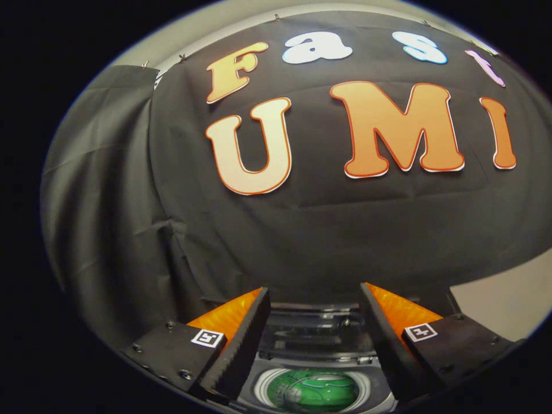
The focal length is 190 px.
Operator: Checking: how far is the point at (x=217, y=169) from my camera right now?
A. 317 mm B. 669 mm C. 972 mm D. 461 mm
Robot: B
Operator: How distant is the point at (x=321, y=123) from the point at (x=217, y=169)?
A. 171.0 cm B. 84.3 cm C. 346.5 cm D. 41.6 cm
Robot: D
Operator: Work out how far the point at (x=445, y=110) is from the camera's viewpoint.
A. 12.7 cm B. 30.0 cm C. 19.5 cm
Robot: B
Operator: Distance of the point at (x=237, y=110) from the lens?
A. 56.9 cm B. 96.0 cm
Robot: A
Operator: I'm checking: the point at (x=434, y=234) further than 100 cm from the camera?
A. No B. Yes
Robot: A
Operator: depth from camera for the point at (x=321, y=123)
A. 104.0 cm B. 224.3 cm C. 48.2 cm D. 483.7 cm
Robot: C
